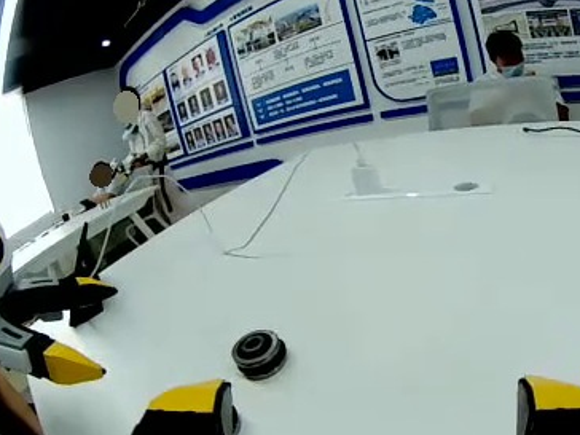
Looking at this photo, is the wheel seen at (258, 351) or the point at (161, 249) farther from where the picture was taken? The point at (161, 249) is further away.
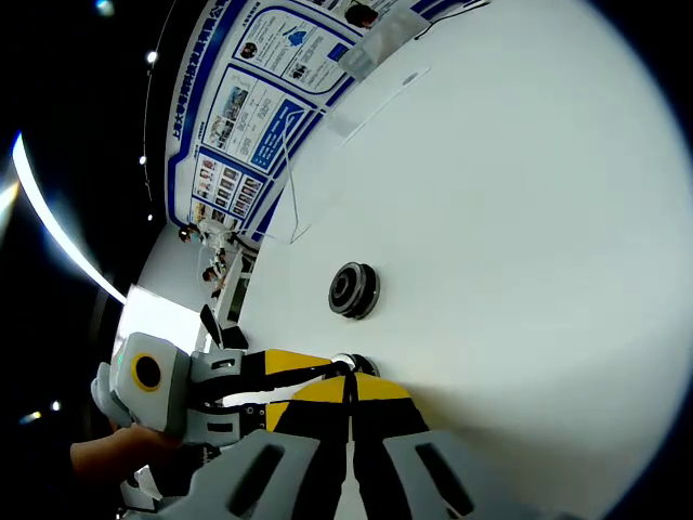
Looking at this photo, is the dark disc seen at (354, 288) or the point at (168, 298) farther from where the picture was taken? The point at (168, 298) is further away.
